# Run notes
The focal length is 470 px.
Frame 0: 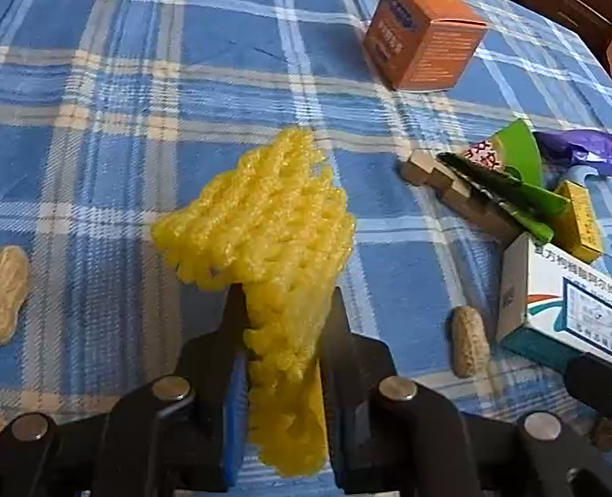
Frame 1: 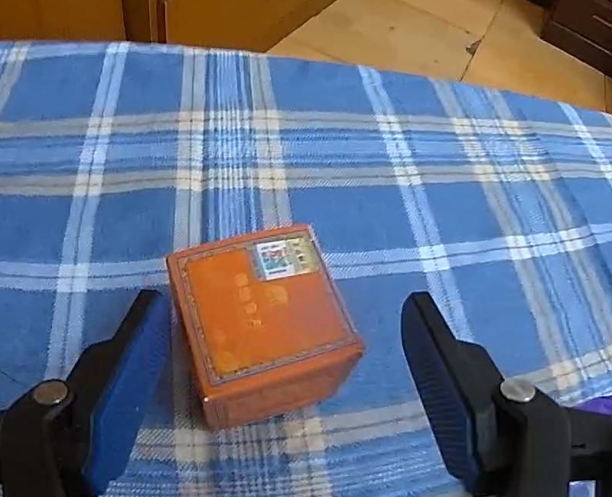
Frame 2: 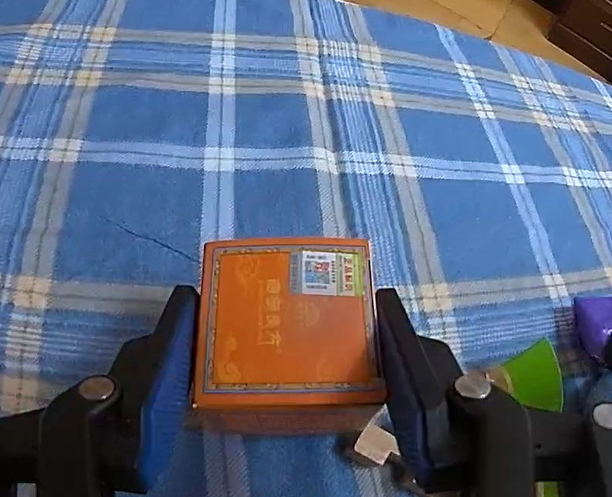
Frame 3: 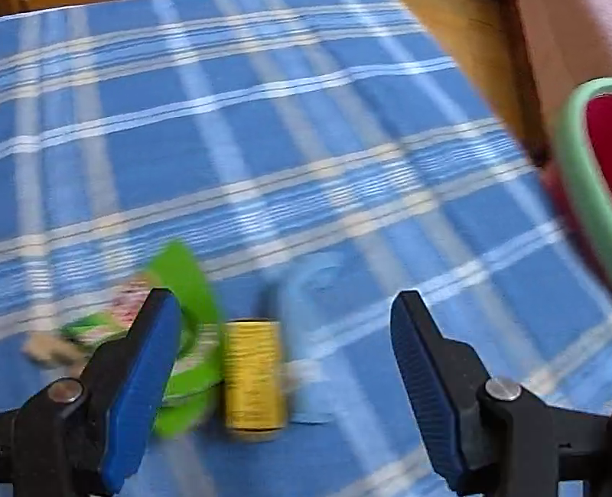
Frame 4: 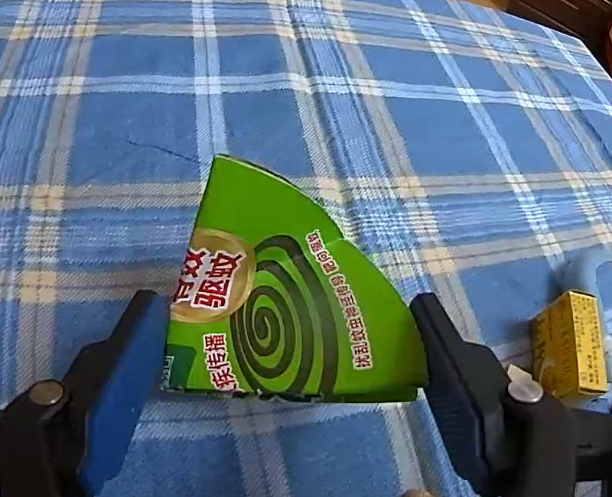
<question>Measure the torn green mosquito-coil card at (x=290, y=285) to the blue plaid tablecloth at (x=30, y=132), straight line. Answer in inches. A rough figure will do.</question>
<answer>My estimate is 5 in.</answer>
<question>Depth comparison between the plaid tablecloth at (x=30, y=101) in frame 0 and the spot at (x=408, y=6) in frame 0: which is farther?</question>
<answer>The spot at (x=408, y=6) in frame 0 is further away.</answer>
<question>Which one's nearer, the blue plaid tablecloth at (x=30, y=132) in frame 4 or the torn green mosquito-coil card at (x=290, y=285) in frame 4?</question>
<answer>The torn green mosquito-coil card is closer to the camera.</answer>
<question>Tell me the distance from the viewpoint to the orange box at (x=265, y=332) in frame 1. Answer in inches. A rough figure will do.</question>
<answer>Roughly 5 in from the viewpoint.</answer>
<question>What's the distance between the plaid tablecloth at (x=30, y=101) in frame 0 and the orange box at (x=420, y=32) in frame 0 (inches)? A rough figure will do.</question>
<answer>My estimate is 7 in.</answer>
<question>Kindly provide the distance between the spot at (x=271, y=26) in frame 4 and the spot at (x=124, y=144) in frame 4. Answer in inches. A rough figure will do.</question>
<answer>The distance is about 5 in.</answer>
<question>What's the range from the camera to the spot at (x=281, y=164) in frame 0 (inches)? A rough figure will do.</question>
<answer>I'd estimate 5 in.</answer>
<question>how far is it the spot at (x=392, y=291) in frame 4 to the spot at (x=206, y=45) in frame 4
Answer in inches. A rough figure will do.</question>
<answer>About 7 in.</answer>
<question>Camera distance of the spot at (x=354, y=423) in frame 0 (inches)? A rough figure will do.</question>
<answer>I'd say 3 in.</answer>
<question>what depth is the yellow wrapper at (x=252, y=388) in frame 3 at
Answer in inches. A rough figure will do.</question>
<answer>It's about 6 in away.</answer>
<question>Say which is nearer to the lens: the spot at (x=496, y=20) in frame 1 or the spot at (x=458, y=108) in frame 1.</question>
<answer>The spot at (x=458, y=108) in frame 1 is nearer.</answer>
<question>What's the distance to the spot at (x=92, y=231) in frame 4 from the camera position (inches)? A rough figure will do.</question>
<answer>About 6 in.</answer>
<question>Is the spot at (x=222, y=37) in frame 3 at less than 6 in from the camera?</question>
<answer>Nope.</answer>
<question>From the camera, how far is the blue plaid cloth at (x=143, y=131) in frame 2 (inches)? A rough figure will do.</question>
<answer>Roughly 8 in from the viewpoint.</answer>
